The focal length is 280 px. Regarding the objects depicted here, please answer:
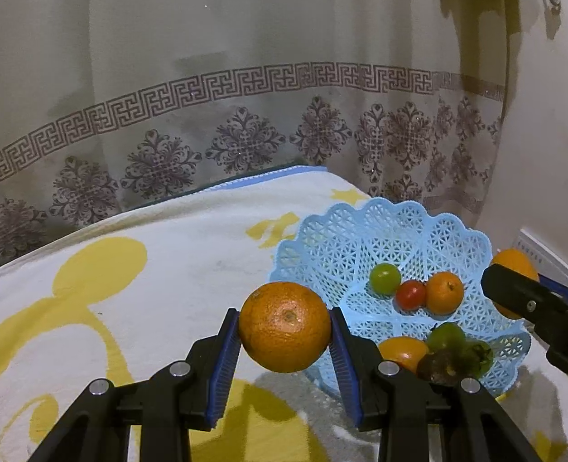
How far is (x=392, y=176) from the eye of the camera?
1.870 ft

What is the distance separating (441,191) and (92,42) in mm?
972

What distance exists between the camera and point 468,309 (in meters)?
0.21

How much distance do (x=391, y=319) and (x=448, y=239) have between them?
0.344 feet

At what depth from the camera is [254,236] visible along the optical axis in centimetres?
31.5

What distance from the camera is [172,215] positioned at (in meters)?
0.38

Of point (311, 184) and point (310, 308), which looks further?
point (311, 184)

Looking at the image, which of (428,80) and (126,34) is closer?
(126,34)

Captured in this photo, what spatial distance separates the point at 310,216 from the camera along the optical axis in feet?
0.81

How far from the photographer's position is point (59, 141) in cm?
32.3

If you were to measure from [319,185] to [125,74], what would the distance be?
34.8 centimetres

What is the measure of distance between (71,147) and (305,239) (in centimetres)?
40.5

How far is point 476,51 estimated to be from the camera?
539 millimetres

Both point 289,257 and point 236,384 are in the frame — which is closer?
point 236,384

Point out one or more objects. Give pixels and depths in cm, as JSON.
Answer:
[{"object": "patterned curtain", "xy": [241, 104], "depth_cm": 43.8}, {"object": "red tomato", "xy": [411, 295], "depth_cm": 21.4}, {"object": "light blue lattice basket", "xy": [377, 235], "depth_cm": 27.3}, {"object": "yellowish-orange fruit", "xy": [402, 349], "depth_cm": 16.4}, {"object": "yellow-and-white blanket", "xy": [105, 308], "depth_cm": 24.7}, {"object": "green tomato", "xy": [385, 278], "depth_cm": 22.8}]

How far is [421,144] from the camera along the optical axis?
509mm

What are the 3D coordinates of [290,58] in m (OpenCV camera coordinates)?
(0.011, -0.301, 0.419)

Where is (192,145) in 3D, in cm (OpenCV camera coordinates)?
(-15.6, -14.9, 44.7)
